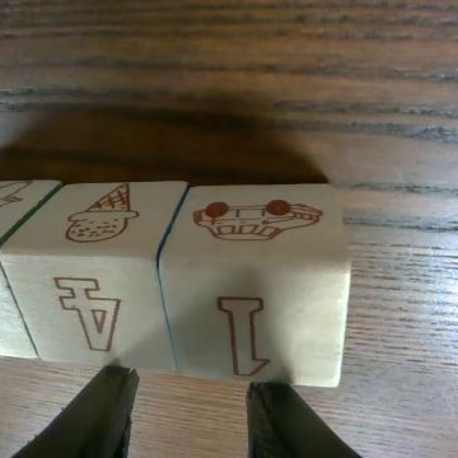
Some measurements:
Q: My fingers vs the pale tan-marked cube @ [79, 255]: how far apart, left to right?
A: 2 cm to the left, approximately.
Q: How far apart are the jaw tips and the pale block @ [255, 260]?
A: Estimated at 4 cm.
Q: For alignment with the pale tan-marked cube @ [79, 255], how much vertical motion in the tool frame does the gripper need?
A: About 4 cm up.
